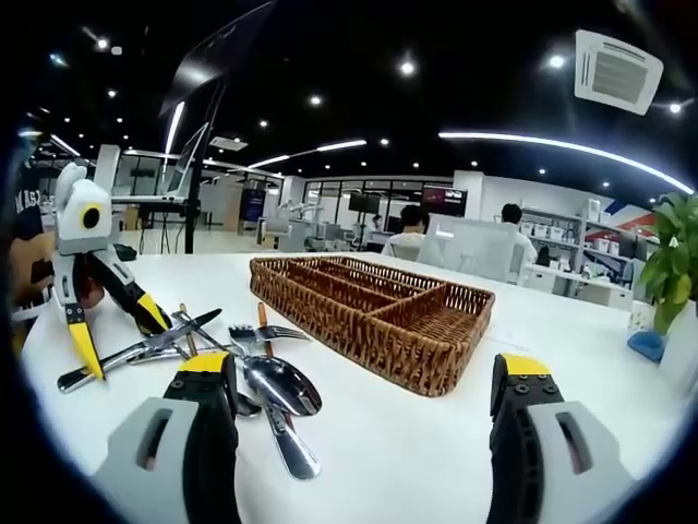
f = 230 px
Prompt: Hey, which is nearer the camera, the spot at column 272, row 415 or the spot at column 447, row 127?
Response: The spot at column 272, row 415.

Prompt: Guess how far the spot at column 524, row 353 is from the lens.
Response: 0.26 m.

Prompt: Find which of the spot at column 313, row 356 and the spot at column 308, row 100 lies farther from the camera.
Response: The spot at column 308, row 100.

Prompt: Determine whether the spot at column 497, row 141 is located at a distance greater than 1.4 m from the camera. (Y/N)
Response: Y.

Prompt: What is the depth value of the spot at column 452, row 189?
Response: 2.83 m.

